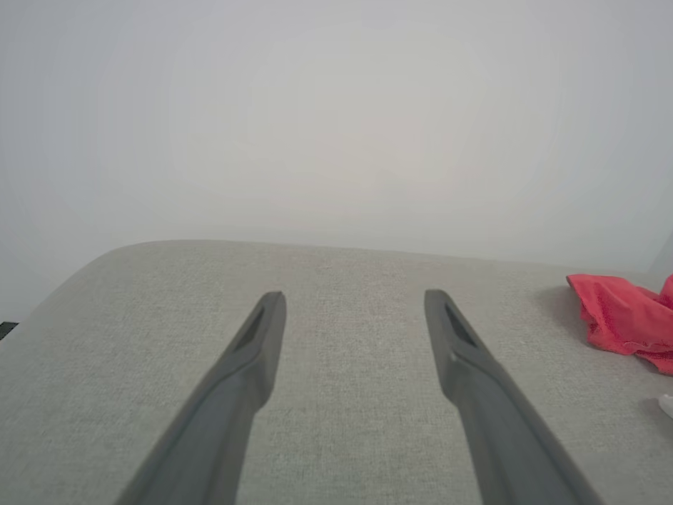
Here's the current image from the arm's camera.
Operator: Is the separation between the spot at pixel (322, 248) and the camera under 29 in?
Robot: Yes.
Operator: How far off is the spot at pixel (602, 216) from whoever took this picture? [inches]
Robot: 25
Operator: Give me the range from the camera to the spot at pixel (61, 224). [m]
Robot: 0.62
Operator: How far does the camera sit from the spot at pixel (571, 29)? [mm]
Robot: 457
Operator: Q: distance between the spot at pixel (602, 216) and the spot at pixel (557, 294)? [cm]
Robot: 41
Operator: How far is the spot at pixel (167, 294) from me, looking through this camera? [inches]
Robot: 14
